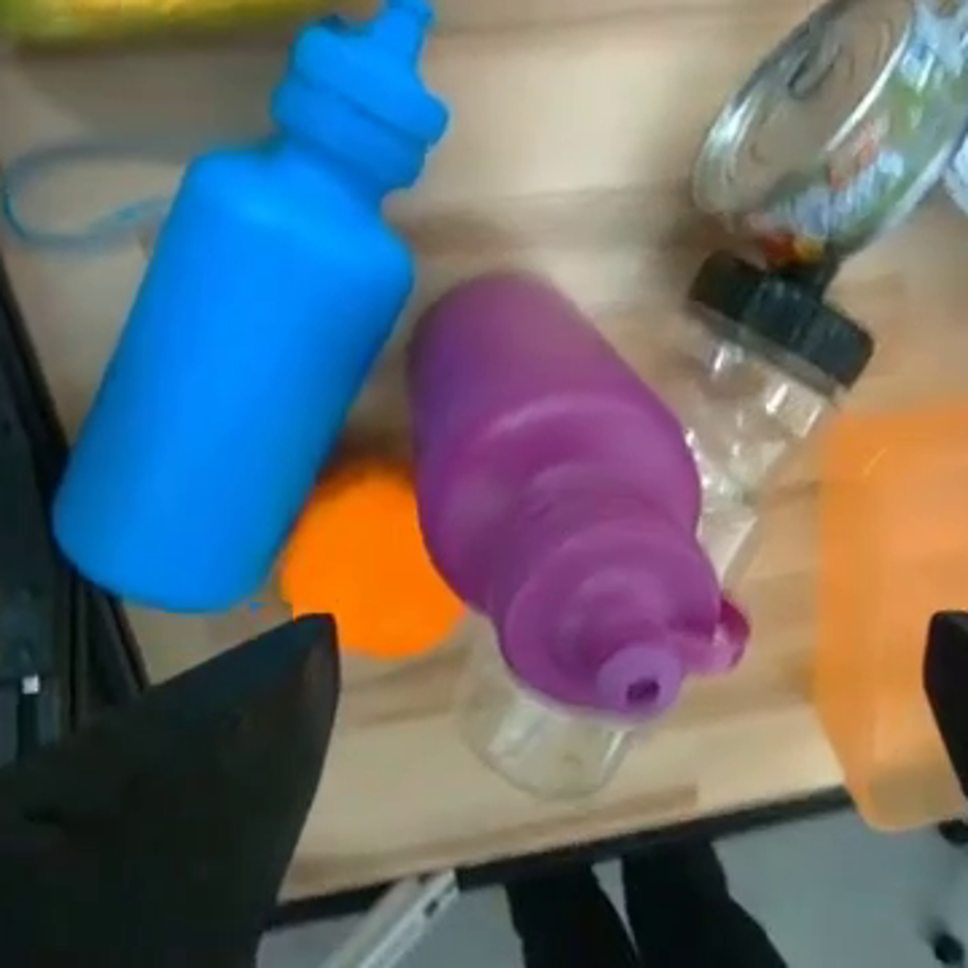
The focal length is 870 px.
If you reflected this image in a mirror held along its side edge, would the reflection show the purple bottle at column 566, row 525 to the right or left of the blue bottle at column 229, row 350?
left
Would telling the robot to swing its gripper rightward in the camera frame send it toward it or away from it, with respect to the blue bottle at column 229, row 350?
away from it
Suppose a person claims the purple bottle at column 566, row 525 is closer to the lens than the orange ball. Is that person right or wrong?
right
Does the orange ball fail to be nearer the camera than the purple bottle at column 566, row 525?
yes
If you had to nudge the orange ball out of the gripper's reach, which direction, left or right, in the camera frame would you nudge it?
left
From the camera's view, is it untrue that the purple bottle at column 566, row 525 is not to the right of the orange ball?
yes
